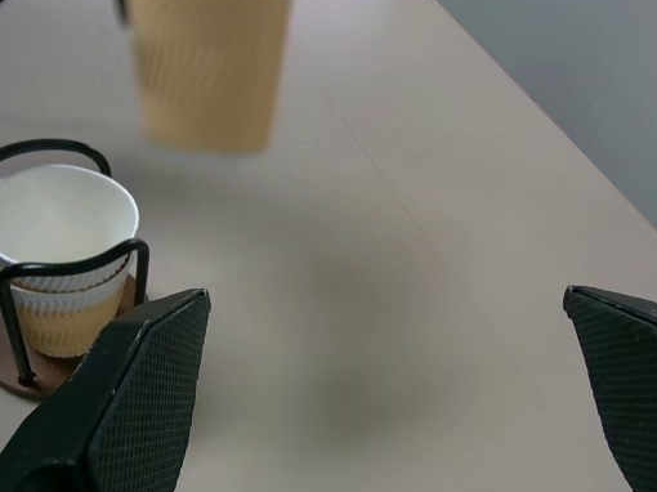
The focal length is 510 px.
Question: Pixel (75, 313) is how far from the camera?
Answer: 10.4 in

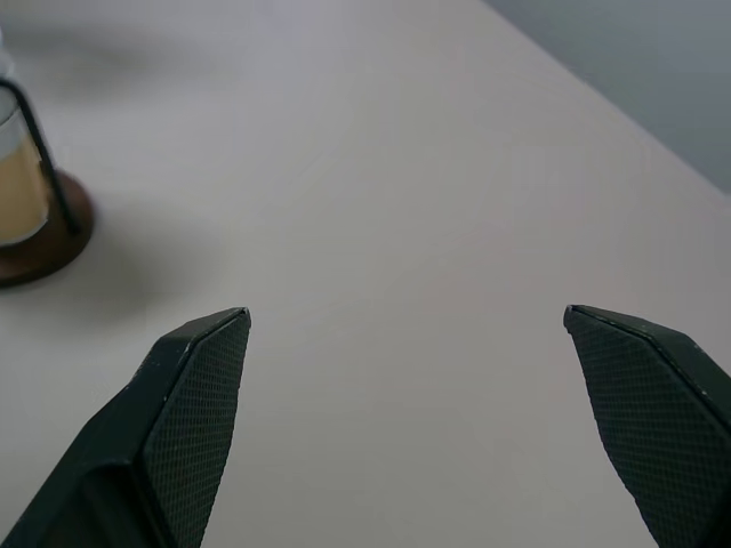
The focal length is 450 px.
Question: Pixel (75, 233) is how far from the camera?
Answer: 11.9 in

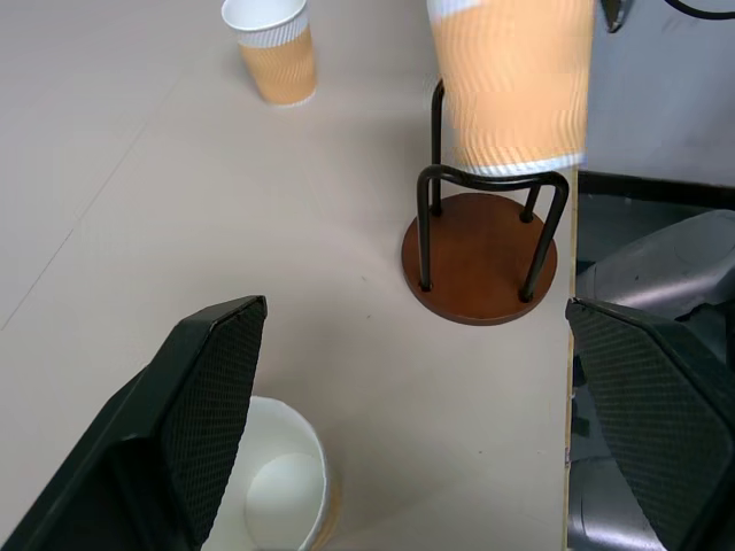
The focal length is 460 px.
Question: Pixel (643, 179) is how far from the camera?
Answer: 37.4 in

